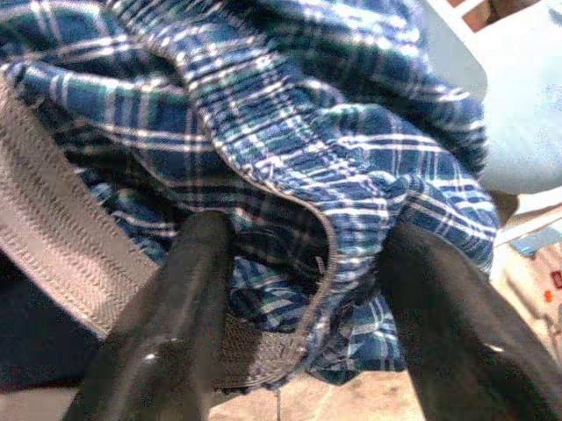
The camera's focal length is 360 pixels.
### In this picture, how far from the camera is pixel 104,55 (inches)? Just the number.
3.5

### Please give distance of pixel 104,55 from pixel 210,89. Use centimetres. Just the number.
3.0

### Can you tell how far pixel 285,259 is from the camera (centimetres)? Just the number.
10.5

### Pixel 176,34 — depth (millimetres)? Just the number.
84

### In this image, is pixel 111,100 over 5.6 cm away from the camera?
yep

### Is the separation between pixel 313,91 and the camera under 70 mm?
nope

